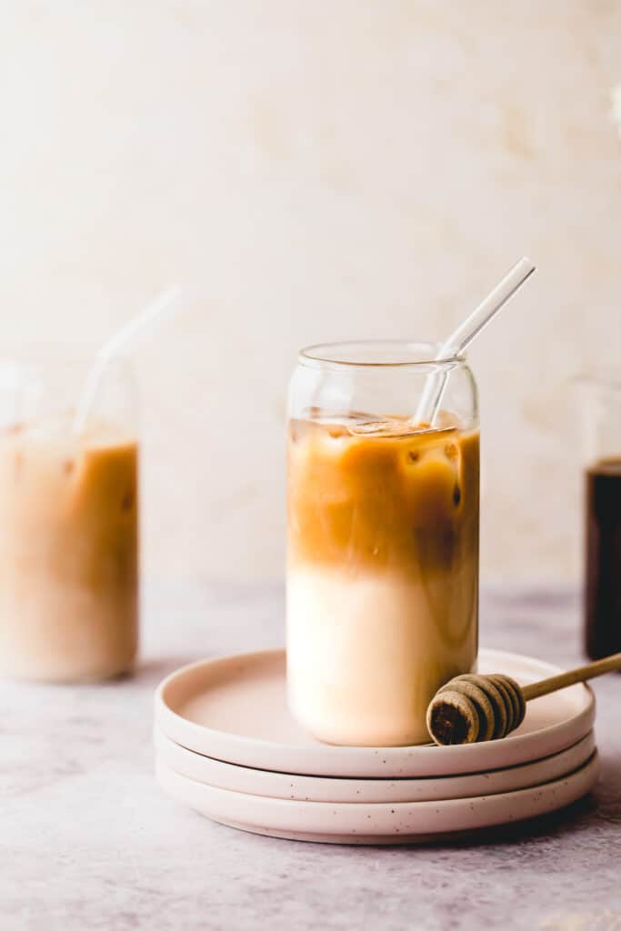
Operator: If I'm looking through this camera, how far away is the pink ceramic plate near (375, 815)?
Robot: ~716 mm
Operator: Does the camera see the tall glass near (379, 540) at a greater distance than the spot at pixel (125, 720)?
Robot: no
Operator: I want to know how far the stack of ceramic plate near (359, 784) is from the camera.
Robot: ~716 mm
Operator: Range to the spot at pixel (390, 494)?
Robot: ~748 mm
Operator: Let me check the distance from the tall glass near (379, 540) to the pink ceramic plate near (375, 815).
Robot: ~104 mm
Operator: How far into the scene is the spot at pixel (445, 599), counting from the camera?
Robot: ~762 mm
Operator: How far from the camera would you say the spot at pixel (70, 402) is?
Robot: ~956 mm
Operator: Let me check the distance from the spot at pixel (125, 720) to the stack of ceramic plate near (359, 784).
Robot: ~198 mm
